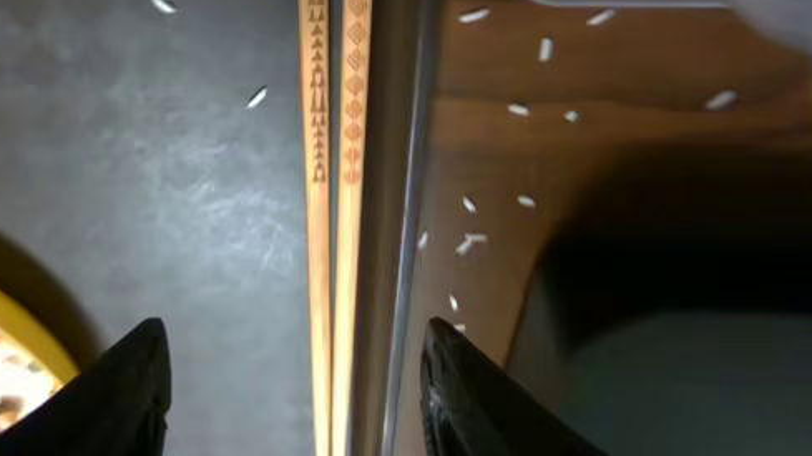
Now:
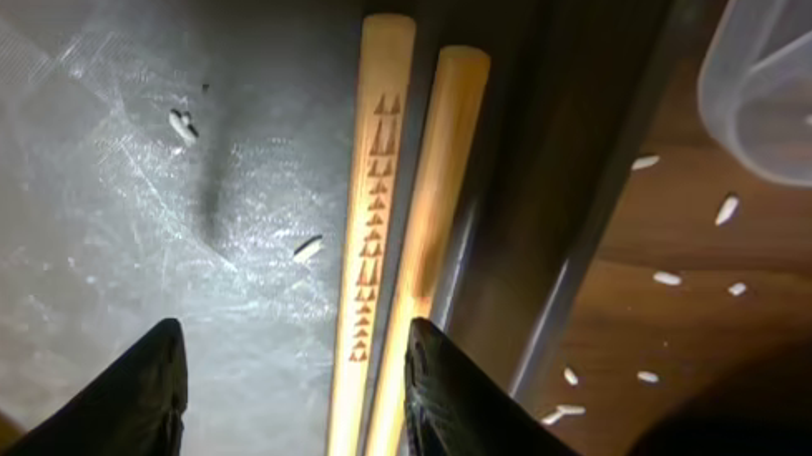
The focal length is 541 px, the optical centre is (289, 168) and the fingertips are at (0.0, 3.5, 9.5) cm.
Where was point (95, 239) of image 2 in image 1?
[111, 97]
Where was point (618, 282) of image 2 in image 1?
[481, 118]
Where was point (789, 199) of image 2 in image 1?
[589, 37]
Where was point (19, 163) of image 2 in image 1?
[58, 42]
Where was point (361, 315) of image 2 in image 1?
[317, 138]
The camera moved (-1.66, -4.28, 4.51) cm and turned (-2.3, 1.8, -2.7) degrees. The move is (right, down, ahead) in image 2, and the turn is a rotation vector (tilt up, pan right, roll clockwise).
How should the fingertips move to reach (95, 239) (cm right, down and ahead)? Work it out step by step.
Match in image 1: (111, 97)
Lens distortion: small
Corrected for the turn = (111, 97) rotated by (2.3, -1.8, 2.7) degrees = (95, 65)
Parallax in y = 65 − 239 = -174 px
Pixels from centre = 65 − 168 = -103 px
Depth = (focal length × move down − pixels from centre × move ahead) ÷ parallax = (541 × (-4.28) − (-103) × 4.51) ÷ (-174) = (-2315.48 − (-464.53)) ÷ (-174) = -1850.95 ÷ (-174) = 10.6 cm
Right of the camera = (x − centre x) × depth ÷ focal length = (95 − 289) × 10.6 ÷ 541 = -3.8 cm
Down from the camera = (y − centre y) × depth ÷ focal length = (239 − 168) × 10.6 ÷ 541 = 1.4 cm
From the fingertips = (right, down, depth) − fingertips = (-3.8, 1.4, 10.6) − (0.0, 3.5, 9.5) = (-3.8, -2.1, 1.1) cm
If I closed now, would that point be between the fingertips? no
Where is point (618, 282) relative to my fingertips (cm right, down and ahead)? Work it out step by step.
Match in image 1: (481, 118)
Lens distortion: small
Corrected for the turn = (481, 118) rotated by (2.3, -1.8, 2.7) degrees = (465, 105)
Parallax in y = 105 − 282 = -177 px
Pixels from centre = 105 − 168 = -63 px
Depth = (focal length × move down − pixels from centre × move ahead) ÷ parallax = (541 × (-4.28) − (-63) × 4.51) ÷ (-177) = (-2315.48 − (-284.13)) ÷ (-177) = -2031.35 ÷ (-177) = 11.5 cm
Right of the camera = (x − centre x) × depth ÷ focal length = (618 − 289) × 11.5 ÷ 541 = 7.0 cm
Down from the camera = (y − centre y) × depth ÷ focal length = (282 − 168) × 11.5 ÷ 541 = 2.4 cm
From the fingertips = (right, down, depth) − fingertips = (7.0, 2.4, 11.5) − (0.0, 3.5, 9.5) = (7.0, -1.1, 2.0) cm
If I closed now, would that point be between the fingertips? no
